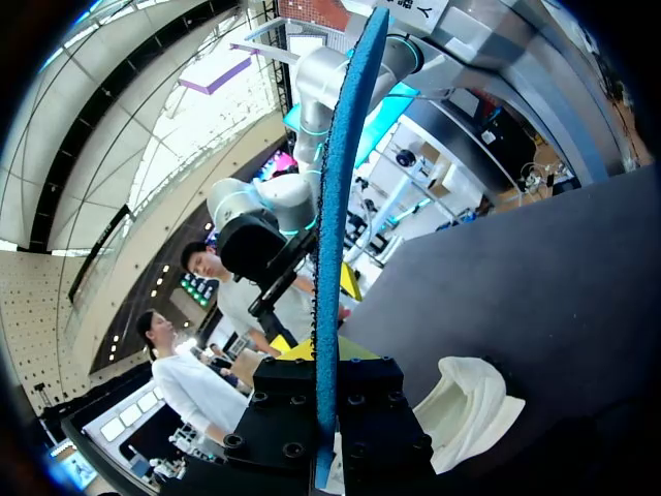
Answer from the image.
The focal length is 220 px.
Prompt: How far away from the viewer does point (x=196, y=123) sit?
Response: 13.9 feet

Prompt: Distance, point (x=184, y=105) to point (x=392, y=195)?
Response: 17.1 feet

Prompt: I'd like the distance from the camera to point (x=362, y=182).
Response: 9.6 feet

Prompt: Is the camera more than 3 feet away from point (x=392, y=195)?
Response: yes

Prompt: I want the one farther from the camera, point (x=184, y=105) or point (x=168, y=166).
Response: point (x=168, y=166)

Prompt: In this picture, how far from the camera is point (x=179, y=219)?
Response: 17.3 feet

